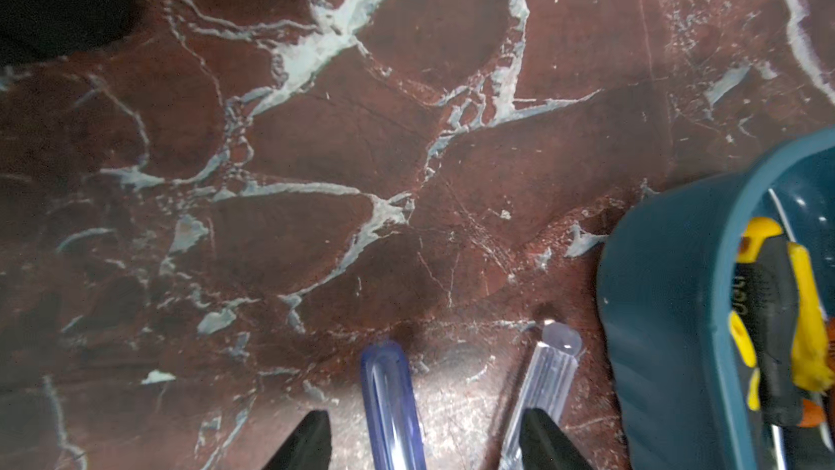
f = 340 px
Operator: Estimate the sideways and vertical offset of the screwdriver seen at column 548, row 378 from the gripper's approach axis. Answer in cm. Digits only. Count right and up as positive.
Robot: 4.9, -2.2
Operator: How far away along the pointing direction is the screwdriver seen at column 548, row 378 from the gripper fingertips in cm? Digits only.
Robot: 3.4
